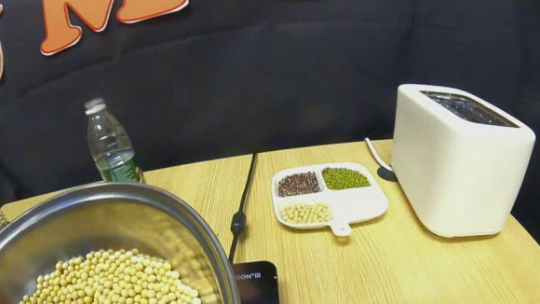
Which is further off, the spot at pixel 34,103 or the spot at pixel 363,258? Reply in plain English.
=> Of the two, the spot at pixel 34,103 and the spot at pixel 363,258, the farther is the spot at pixel 34,103.
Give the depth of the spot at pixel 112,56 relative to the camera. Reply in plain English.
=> Looking through the camera, the spot at pixel 112,56 is about 56.5 cm away.
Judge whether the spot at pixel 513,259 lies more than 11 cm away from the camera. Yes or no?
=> yes
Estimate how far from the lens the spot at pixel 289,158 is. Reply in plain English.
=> The spot at pixel 289,158 has a depth from the camera of 57.2 cm.
